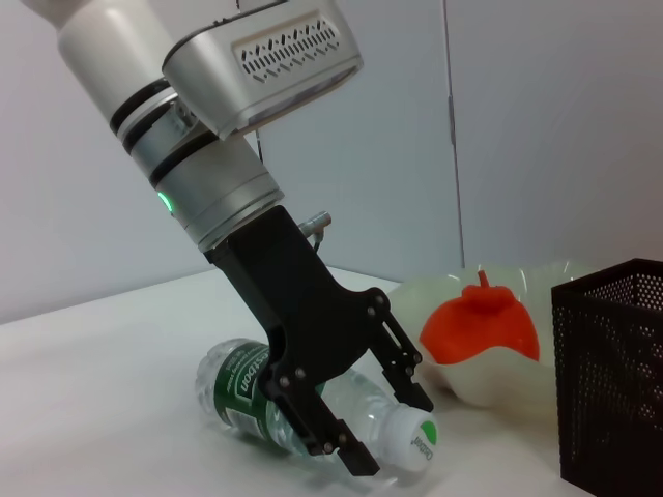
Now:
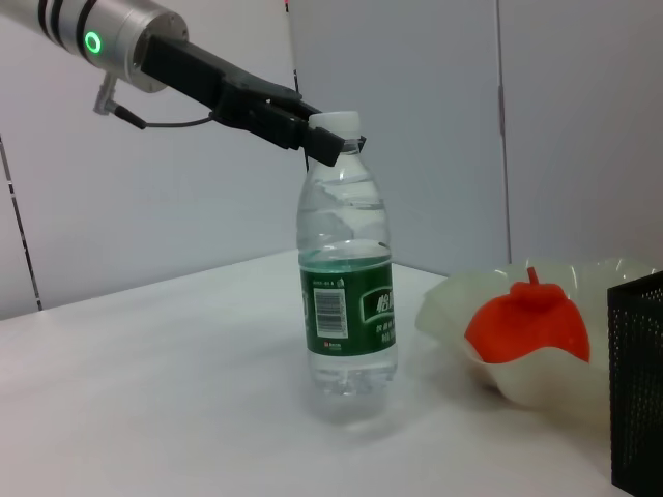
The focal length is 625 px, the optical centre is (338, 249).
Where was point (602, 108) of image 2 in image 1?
[546, 116]
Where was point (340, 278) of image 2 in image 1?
moved
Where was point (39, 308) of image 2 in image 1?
out of view
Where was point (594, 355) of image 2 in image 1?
[542, 354]
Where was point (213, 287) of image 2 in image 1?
[168, 297]
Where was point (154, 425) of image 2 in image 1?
[107, 437]
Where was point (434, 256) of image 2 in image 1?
[389, 262]
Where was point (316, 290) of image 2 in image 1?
moved
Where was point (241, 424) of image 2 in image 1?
[197, 433]
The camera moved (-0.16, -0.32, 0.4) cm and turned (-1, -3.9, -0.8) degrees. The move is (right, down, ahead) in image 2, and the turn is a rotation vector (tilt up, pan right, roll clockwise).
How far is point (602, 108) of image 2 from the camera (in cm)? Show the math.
Same point in image 1: (546, 116)
Lens distortion: small
Corrected for the turn = (546, 116) rotated by (1, 3.9, 0.8) degrees = (597, 104)
Parallax in x = 597 − 602 = -5 px, too small to triangulate
Depth ≈ 51.7 cm
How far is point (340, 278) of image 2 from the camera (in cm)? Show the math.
Same point in image 1: it moved, so can't triangulate
Depth ≈ 39.6 cm
